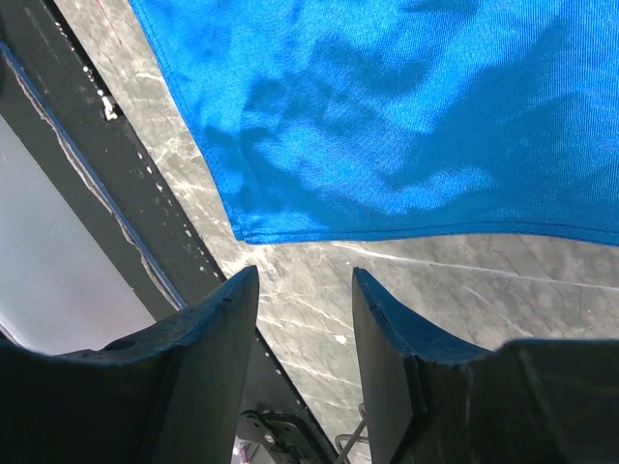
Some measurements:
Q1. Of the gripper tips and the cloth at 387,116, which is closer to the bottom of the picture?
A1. the gripper tips

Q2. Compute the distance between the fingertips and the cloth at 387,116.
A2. 0.084 m

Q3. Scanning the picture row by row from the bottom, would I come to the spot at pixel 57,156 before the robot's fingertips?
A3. no

